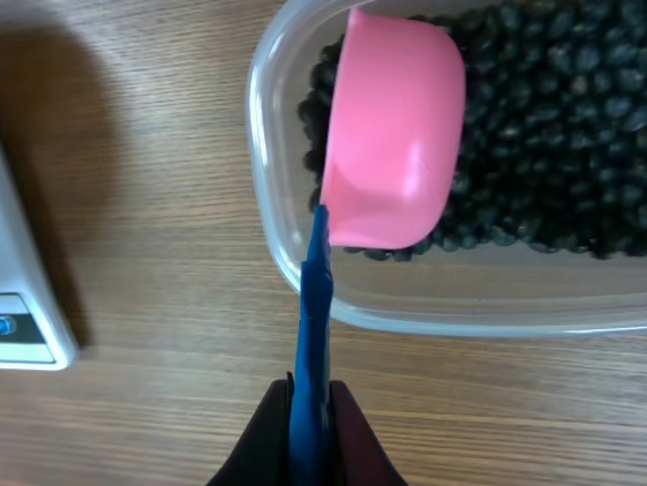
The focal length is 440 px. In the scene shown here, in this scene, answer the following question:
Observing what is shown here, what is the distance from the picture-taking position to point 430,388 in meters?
0.247

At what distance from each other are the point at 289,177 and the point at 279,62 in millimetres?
37

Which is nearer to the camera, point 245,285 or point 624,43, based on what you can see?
point 624,43

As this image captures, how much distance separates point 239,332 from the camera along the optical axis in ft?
0.850

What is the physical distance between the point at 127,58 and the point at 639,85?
0.217m

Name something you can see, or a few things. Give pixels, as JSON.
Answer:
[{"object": "pink scoop", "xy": [392, 128]}]

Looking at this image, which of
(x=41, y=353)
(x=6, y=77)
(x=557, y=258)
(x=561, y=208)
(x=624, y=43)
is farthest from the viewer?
(x=41, y=353)

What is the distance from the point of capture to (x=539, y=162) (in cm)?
16.6

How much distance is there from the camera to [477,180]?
0.567 feet

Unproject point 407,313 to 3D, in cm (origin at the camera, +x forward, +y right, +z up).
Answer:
(23.3, 4.4, -3.8)

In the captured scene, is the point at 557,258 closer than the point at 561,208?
No

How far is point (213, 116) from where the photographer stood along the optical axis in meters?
0.216

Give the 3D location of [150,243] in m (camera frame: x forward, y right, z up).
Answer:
(0.249, -0.100, 0.000)

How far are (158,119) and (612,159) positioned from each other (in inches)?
7.94

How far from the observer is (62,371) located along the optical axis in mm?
301

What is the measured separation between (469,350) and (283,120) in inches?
6.33

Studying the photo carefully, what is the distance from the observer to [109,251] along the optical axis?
25.7 cm

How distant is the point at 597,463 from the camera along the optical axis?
24.3 centimetres
